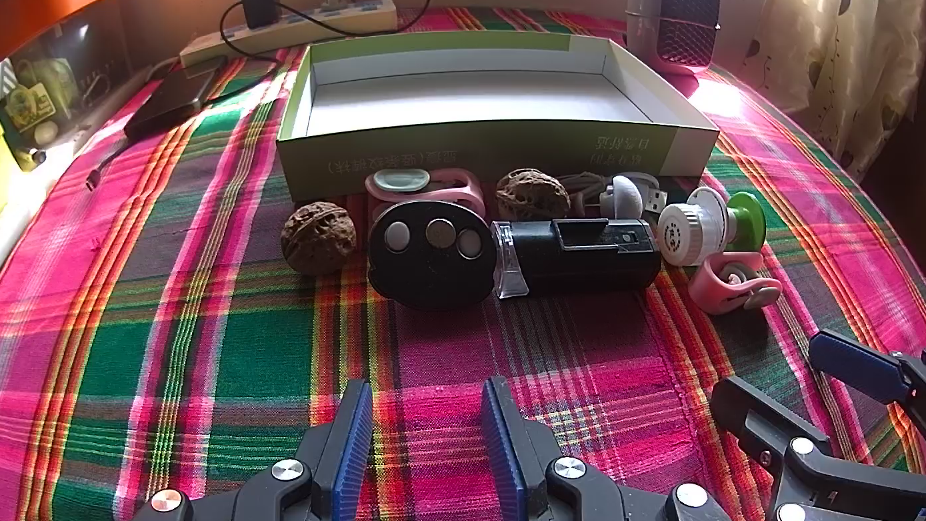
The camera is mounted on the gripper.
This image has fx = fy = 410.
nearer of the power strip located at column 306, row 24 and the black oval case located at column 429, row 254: The black oval case
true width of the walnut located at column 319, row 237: 0.029 metres
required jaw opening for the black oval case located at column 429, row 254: 0.045 metres
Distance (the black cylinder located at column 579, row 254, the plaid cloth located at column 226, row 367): 0.134 metres
